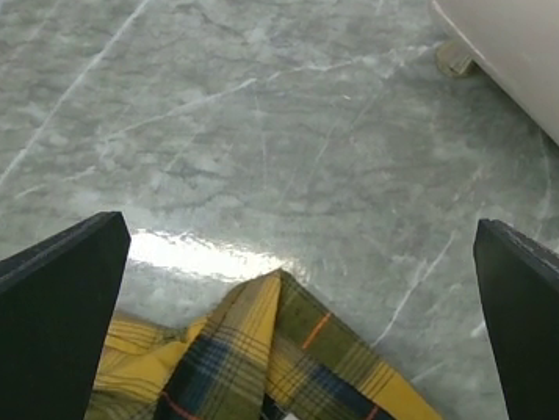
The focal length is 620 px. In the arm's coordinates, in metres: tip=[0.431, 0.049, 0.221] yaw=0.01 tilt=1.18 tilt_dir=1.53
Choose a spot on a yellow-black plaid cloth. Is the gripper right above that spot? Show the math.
Yellow-black plaid cloth: at (185, 403)
Spot straight below the gripper: (275, 290)
Gap right in the picture ≈ -0.041 m
Gap up in the picture ≈ -0.054 m
Picture right, in the arm's axes = (cos(yaw), sin(yaw)) = (cos(0.01), sin(0.01)) = (1.000, 0.010)
Picture up, in the arm's axes = (-sin(yaw), cos(yaw)) = (-0.010, 1.000)
Move = gap right × picture right + gap up × picture up = -0.041 × (1.000, 0.010) + (-0.054) × (-0.010, 1.000) = (-0.040, -0.054) m
Target = tip + move = (0.431, 0.049) + (-0.040, -0.054) = (0.391, -0.005) m
Distance to move = √((-0.040)² + (-0.054)²) = 0.067 m
Lined up (within 0.02 m)? 0.067 ≥ 0.02, so no
